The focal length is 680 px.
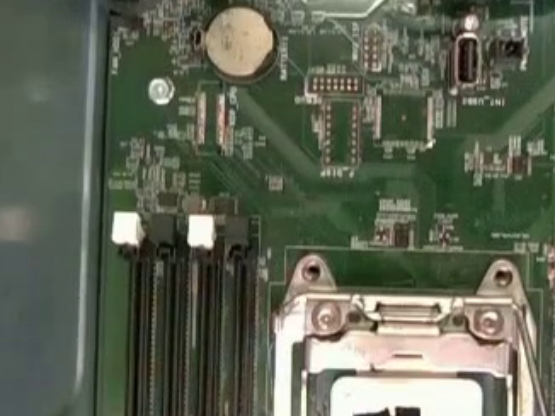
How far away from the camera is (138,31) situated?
0.20 metres

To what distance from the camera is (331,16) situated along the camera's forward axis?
7.73 inches

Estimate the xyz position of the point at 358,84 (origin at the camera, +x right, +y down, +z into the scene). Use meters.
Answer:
(0.024, -0.037, 0.197)

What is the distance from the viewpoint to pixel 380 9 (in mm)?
196

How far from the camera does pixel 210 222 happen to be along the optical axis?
0.18m

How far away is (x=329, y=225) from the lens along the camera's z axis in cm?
19.9

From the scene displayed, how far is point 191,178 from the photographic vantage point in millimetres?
203

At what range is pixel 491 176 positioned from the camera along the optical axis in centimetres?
19.3

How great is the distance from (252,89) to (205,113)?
16mm

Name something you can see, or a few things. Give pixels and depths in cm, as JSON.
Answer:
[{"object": "motherboard", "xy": [371, 144], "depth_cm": 19.7}]

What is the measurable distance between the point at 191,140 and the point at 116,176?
0.081 feet

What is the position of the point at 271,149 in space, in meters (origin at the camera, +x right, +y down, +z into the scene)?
(-0.001, -0.017, 0.200)

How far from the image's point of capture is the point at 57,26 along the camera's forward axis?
178mm

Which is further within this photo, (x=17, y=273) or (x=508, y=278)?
(x=508, y=278)

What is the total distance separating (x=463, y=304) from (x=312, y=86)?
0.252 feet

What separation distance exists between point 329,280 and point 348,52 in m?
0.07
